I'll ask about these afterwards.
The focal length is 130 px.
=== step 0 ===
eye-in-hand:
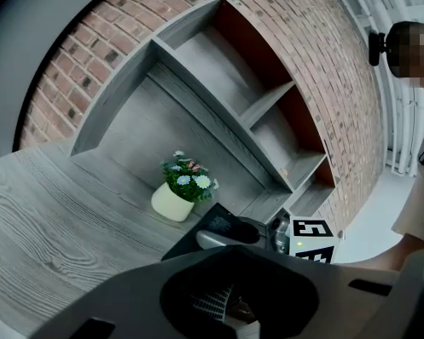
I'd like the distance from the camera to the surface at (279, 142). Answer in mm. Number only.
484
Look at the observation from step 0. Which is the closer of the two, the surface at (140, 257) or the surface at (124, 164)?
surface at (140, 257)
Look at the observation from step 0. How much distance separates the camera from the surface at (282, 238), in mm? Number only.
145
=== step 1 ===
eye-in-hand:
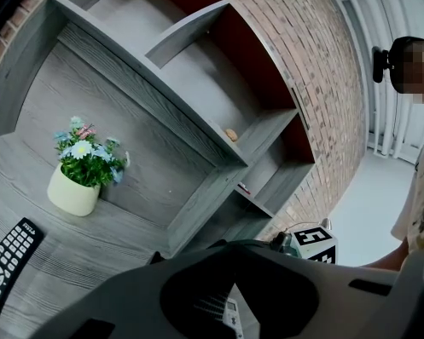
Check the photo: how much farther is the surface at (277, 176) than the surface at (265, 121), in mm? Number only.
149
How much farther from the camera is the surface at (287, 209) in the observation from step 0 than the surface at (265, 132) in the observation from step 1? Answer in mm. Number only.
103
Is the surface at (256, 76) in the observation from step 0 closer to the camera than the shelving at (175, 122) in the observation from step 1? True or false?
false
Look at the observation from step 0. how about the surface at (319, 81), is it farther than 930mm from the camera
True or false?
false
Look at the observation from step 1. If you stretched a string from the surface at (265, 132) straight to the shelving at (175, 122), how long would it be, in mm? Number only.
235
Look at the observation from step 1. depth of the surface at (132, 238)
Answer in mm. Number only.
286
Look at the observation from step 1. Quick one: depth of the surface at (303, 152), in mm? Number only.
420
